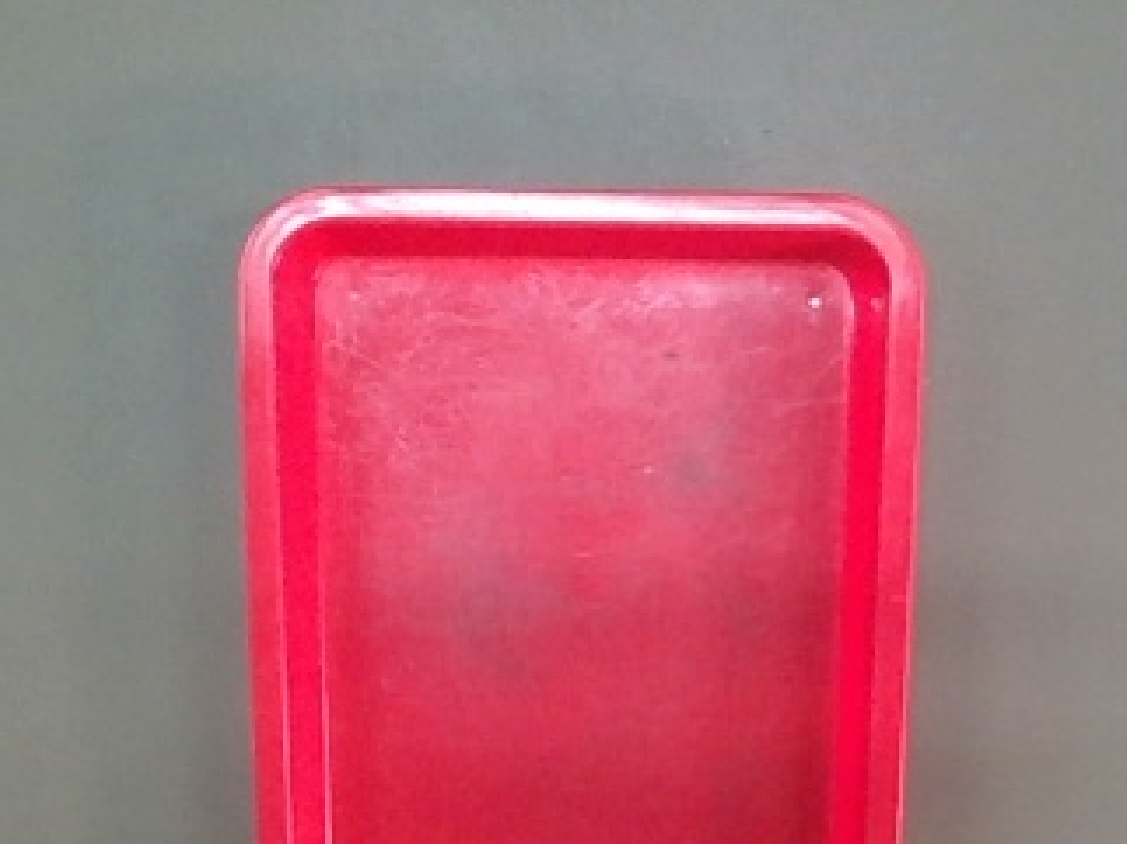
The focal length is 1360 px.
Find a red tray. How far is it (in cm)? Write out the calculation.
Position in the image: (582, 446)
Edge pixels: (253, 597), (908, 597)
Span in pixels = 908 - 253 = 655 px
Physical span: about 26.3 cm
Distance = focal length * physical span / span in pixels = 1360 * 26.3 / 655 = 54.6 cm
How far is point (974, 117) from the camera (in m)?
0.540
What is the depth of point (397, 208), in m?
0.521
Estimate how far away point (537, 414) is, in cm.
55.7
